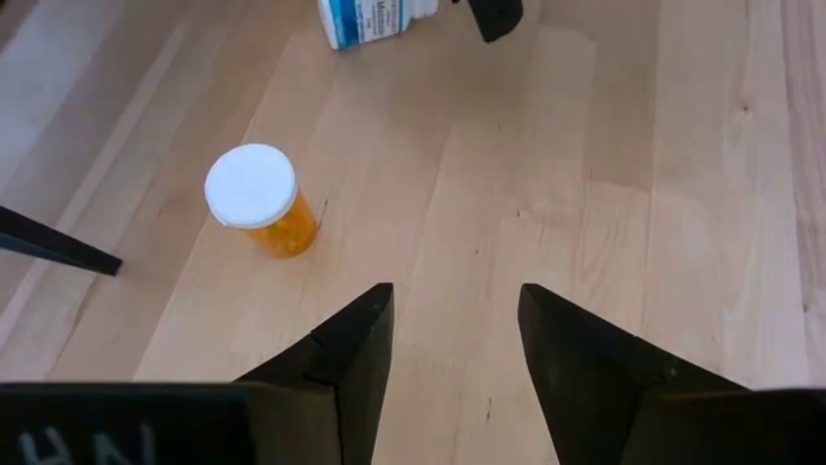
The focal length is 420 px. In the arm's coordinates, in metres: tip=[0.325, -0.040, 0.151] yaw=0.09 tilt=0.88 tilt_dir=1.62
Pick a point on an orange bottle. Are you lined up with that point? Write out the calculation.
Orange bottle: pixel (262, 202)
Spot straight below the gripper: (422, 404)
Error right in the image ≈ -0.084 m
Error up in the image ≈ 0.082 m
Image right, in the arm's axes = (cos(yaw), sin(yaw)) = (cos(0.09), sin(0.09)) = (0.996, 0.090)
Image up, in the arm's axes = (-sin(yaw), cos(yaw)) = (-0.090, 0.996)
Move = error right · image right + error up · image up = -0.084 · (0.996, 0.090) + 0.082 · (-0.090, 0.996) = (-0.091, 0.074) m
New position = tip + move = (0.325, -0.040) + (-0.091, 0.074) = (0.234, 0.034) m
Distance to move = √((-0.091)² + 0.074²) = 0.117 m
Lined up (within 0.02 m)? 0.117 ≥ 0.02, so no
